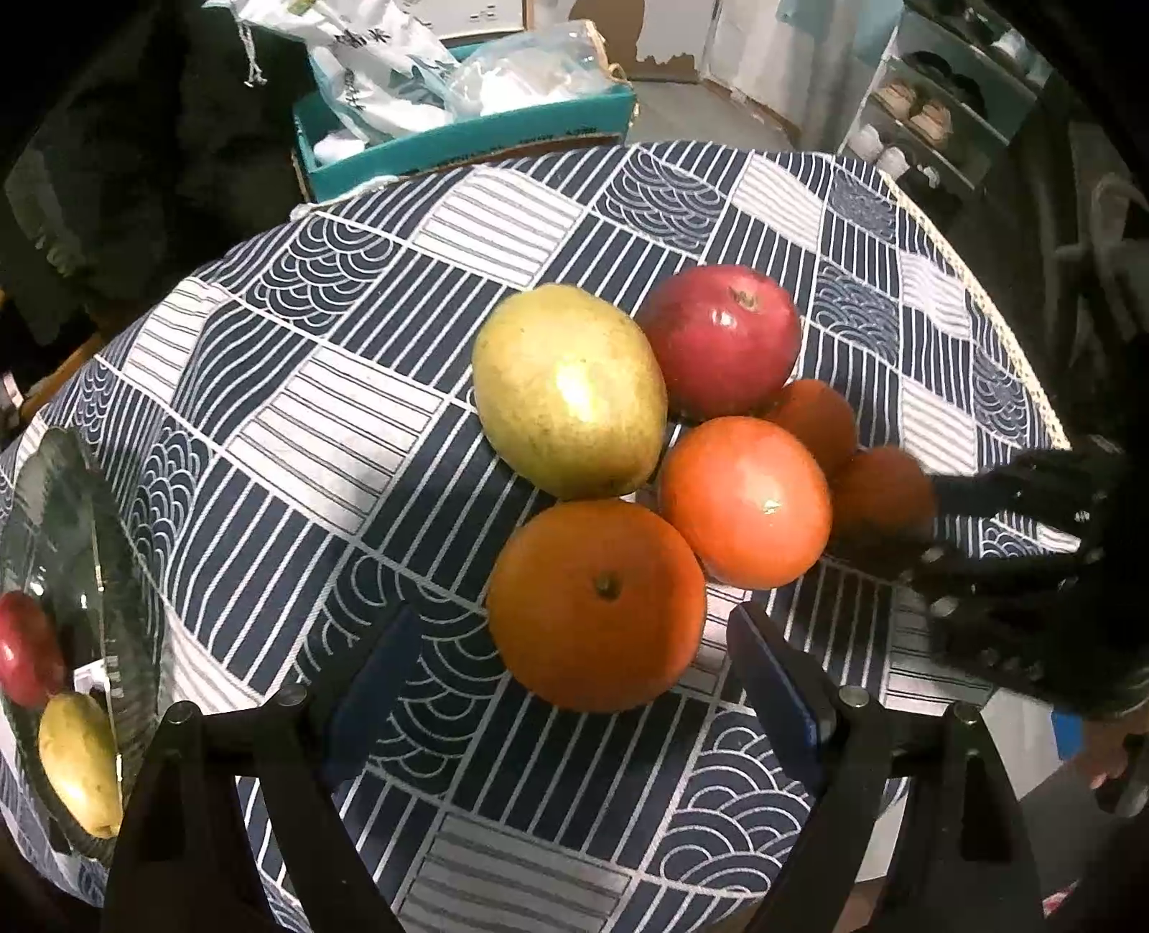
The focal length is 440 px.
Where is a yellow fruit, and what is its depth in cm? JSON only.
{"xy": [568, 380], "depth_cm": 12.6}
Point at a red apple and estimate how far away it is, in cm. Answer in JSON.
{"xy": [724, 331], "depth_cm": 15.1}
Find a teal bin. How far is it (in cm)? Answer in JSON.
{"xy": [600, 118], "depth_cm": 35.0}
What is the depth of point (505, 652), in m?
0.12
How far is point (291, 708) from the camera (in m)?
0.06
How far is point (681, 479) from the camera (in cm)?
13.5
